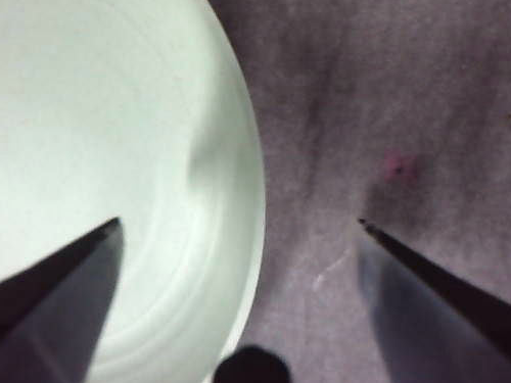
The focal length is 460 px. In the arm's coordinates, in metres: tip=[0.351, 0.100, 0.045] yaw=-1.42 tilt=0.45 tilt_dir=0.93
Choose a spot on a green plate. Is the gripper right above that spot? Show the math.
Green plate: pixel (42, 102)
Going straight down, the gripper lands at: (279, 223)
Gap right in the picture ≈ -0.092 m
Gap up in the picture ≈ 0.039 m
Picture right, in the arm's axes = (cos(yaw), sin(yaw)) = (cos(-1.42), sin(-1.42)) = (0.150, -0.989)
Picture up, in the arm's axes = (-sin(yaw), cos(yaw)) = (0.989, 0.150)
Move = gap right * picture right + gap up * picture up = -0.092 * (0.150, -0.989) + 0.039 * (0.989, 0.150) = (0.025, 0.097) m
Goal = tip + move = (0.351, 0.100) + (0.025, 0.097) = (0.376, 0.197) m
Length of the move = sqrt(0.025^2 + 0.097^2) = 0.100 m
Lined up (within 0.02 m)? 0.100 >= 0.02, so no
